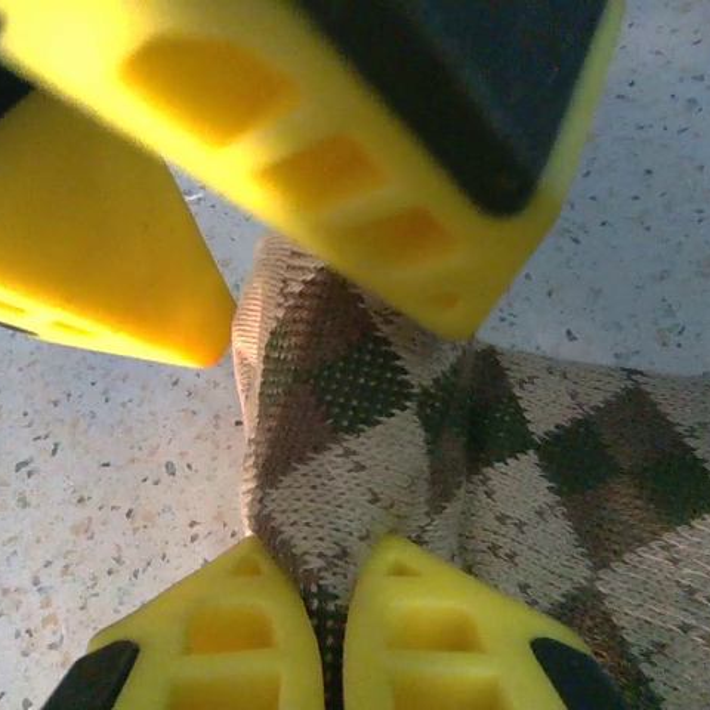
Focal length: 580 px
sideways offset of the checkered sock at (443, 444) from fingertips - 1.9 cm to the right.
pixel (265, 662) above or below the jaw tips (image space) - Below.
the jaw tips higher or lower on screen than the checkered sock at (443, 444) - Lower.
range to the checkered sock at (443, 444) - 10.0 cm.
